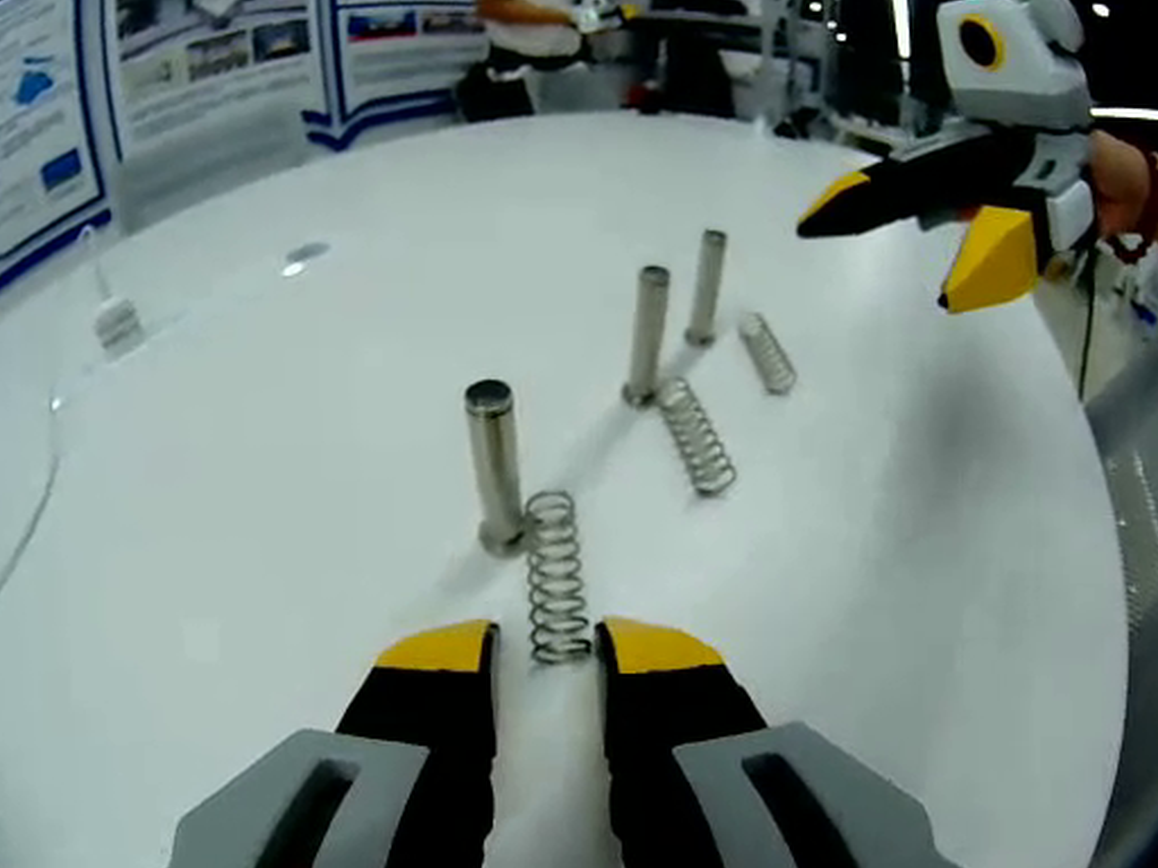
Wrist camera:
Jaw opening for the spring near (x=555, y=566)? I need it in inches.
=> approx. 0.7 in
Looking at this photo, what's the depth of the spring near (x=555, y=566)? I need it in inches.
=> approx. 5.5 in
